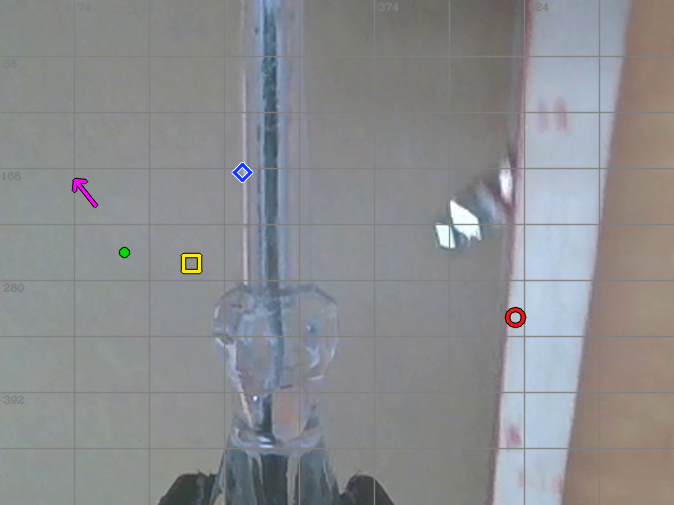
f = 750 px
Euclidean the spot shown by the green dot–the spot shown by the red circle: 95 mm.
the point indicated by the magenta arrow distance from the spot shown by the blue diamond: 43 mm.
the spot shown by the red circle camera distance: 176 mm.
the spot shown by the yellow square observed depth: 183 mm.
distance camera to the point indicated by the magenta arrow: 175 mm.
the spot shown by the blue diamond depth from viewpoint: 166 mm.
